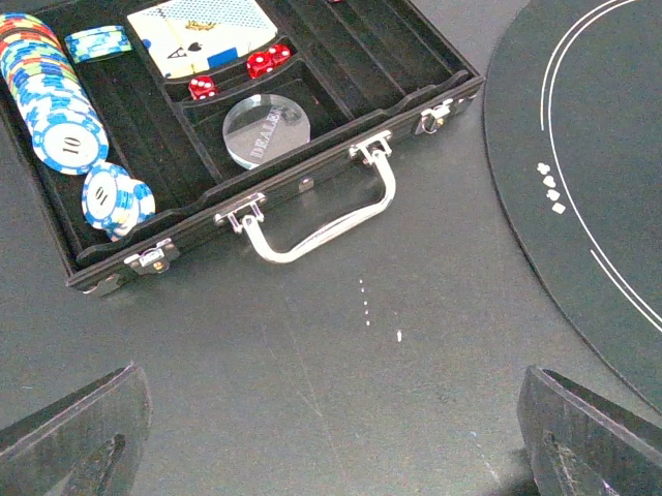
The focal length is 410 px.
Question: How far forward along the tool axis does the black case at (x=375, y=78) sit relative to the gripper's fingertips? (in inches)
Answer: 10.2 in

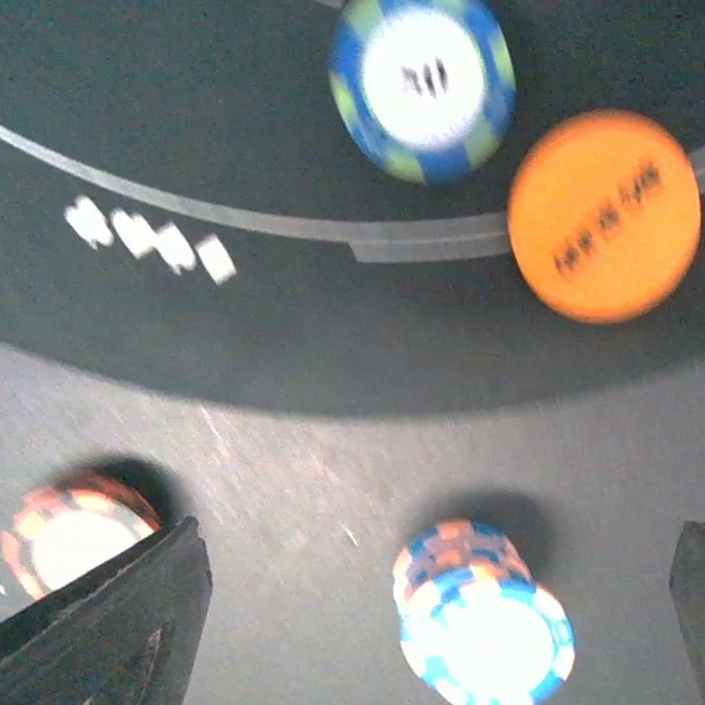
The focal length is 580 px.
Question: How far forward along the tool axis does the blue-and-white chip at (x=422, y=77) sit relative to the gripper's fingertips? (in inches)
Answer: 2.7 in

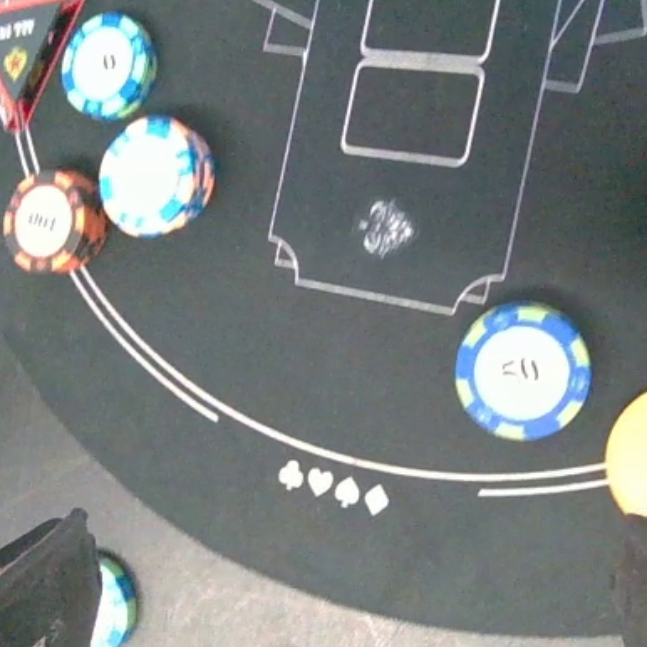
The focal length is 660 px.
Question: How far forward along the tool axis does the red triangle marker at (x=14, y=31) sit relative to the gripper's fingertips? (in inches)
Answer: 9.2 in

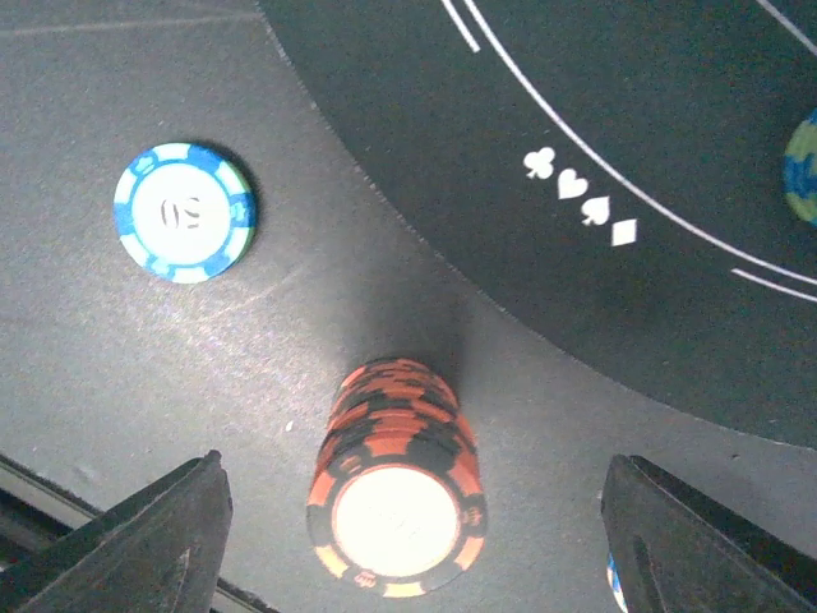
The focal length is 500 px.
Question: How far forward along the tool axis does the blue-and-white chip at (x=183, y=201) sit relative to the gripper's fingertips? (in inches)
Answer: 2.8 in

